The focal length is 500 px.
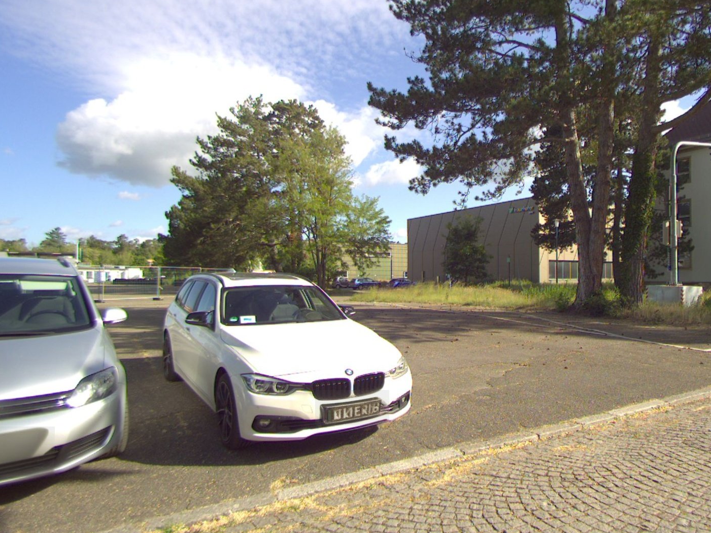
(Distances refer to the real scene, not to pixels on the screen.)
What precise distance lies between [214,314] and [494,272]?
54.0 metres

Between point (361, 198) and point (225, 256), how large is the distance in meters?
13.3

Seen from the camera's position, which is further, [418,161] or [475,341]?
[418,161]

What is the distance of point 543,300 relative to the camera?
59.3 feet

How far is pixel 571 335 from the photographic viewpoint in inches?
410

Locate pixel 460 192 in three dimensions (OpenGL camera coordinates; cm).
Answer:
(300, 205, -1404)

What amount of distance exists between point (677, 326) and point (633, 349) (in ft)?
13.4

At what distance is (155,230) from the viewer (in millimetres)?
75562

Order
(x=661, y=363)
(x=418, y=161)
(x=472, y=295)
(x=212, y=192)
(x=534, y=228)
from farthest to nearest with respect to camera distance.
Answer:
(x=212, y=192) → (x=534, y=228) → (x=472, y=295) → (x=418, y=161) → (x=661, y=363)

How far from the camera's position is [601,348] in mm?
8947

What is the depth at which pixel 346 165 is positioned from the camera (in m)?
44.8

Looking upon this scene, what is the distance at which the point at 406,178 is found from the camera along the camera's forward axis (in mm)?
18493

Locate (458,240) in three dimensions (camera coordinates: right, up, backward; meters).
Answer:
(9.41, 2.31, -44.90)

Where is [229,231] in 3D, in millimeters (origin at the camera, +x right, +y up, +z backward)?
(-11429, 3146, -47443)

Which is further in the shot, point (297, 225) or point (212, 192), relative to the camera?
point (212, 192)

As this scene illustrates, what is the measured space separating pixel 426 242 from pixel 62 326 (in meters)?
70.0

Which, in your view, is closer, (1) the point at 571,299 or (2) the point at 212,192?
(1) the point at 571,299

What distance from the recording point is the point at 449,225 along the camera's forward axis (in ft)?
155

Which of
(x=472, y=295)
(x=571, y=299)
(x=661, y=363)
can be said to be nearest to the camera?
(x=661, y=363)

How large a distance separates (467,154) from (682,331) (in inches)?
282

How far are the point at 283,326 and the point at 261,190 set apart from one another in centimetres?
4328

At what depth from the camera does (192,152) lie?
50.9 meters

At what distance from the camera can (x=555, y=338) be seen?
1015 cm
